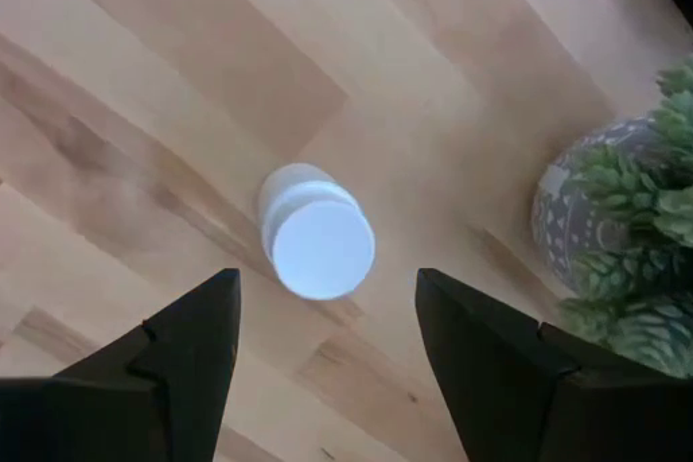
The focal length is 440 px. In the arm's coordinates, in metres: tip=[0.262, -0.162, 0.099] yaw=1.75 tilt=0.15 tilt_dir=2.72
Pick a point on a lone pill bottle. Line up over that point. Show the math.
Lone pill bottle: at (316, 240)
Where the gripper would land: (318, 245)
Offset right in the image: about -0.001 m
Offset up in the image: about 0.001 m
Image right, in the arm's axes = (cos(yaw), sin(yaw)) = (cos(1.75), sin(1.75)) = (-0.178, 0.984)
Image up, in the arm's axes = (-sin(yaw), cos(yaw)) = (-0.984, -0.178)
Move = offset right * image right + offset up * image up = -0.001 * (-0.178, 0.984) + 0.001 * (-0.984, -0.178) = (-0.001, -0.001) m
New position = tip + move = (0.262, -0.162) + (-0.001, -0.001) = (0.261, -0.163) m
Length of the move = sqrt((-0.001)^2 + (-0.001)^2) = 0.001 m
Lined up before the move (within 0.02 m)? 0.001 < 0.02, so yes
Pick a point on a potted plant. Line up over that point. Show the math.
Potted plant: at (646, 206)
Where the gripper would land: (318, 245)
Offset right in the image: about 0.108 m
Offset up in the image: about 0.014 m
Image right, in the arm's axes = (cos(yaw), sin(yaw)) = (cos(1.75), sin(1.75)) = (-0.178, 0.984)
Image up, in the arm's axes = (-sin(yaw), cos(yaw)) = (-0.984, -0.178)
Move = offset right * image right + offset up * image up = 0.108 * (-0.178, 0.984) + 0.014 * (-0.984, -0.178) = (-0.033, 0.104) m
New position = tip + move = (0.262, -0.162) + (-0.033, 0.104) = (0.229, -0.058) m
Length of the move = sqrt((-0.033)^2 + 0.104^2) = 0.109 m
Lined up before the move (within 0.02 m)? 0.109 >= 0.02, so no
